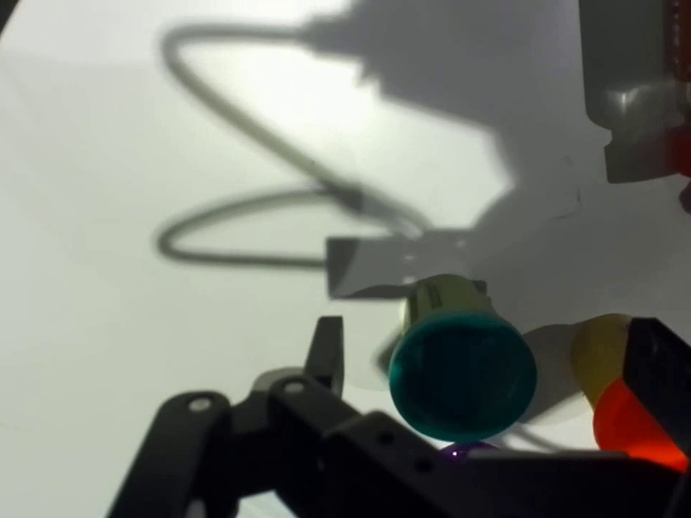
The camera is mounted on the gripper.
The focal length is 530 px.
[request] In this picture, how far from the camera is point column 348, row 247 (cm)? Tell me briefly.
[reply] The camera sees point column 348, row 247 at a depth of 22.6 centimeters.
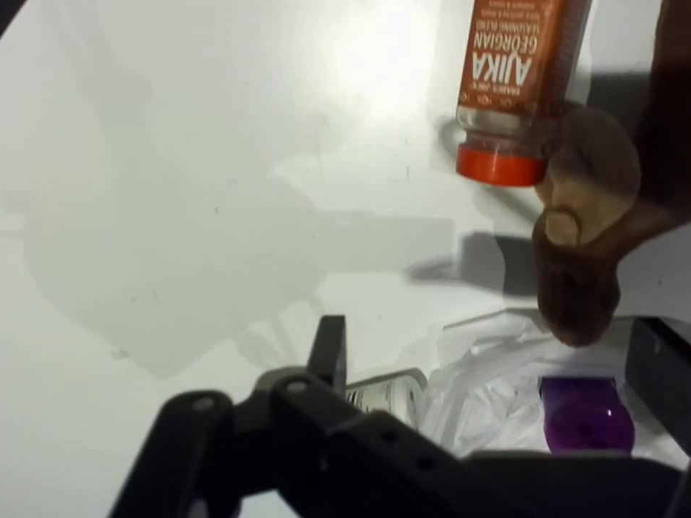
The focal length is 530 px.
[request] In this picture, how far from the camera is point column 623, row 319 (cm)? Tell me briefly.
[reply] The camera sees point column 623, row 319 at a depth of 30.1 centimeters.
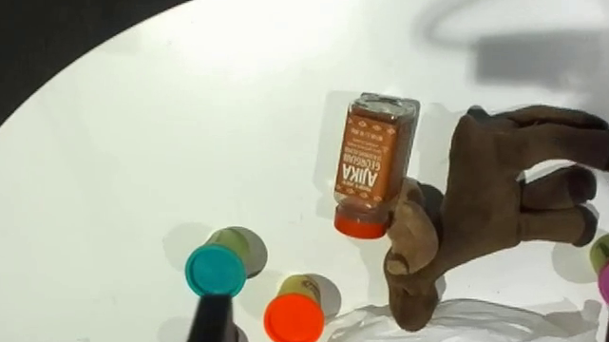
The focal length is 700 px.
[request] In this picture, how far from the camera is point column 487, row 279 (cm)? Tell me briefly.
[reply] The camera sees point column 487, row 279 at a depth of 60.0 centimeters.
